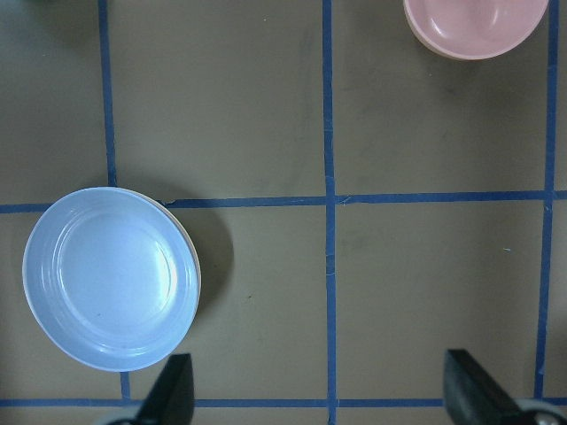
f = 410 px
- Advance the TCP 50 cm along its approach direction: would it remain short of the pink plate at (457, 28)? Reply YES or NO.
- NO
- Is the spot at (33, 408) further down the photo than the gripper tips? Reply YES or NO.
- YES
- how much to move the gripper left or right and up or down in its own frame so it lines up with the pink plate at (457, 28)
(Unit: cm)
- right: 16.8 cm; up: 22.0 cm
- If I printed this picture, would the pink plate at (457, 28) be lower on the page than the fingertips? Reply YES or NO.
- NO
